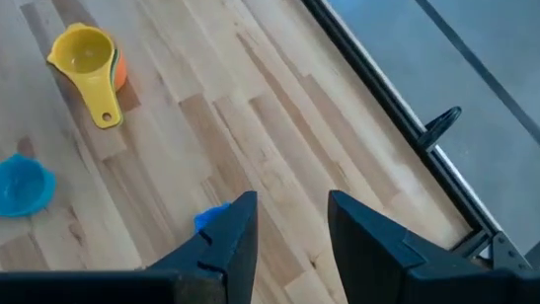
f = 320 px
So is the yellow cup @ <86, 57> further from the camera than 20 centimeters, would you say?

yes

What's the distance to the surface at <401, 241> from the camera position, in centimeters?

It's 7.0 centimeters away.

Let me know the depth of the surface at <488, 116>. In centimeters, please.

It's 160.5 centimeters away.

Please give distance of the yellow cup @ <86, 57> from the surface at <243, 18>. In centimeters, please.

24.6 centimeters

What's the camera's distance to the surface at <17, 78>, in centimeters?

That's 43.3 centimeters.

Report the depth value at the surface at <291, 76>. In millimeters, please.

It's 504 millimeters away.

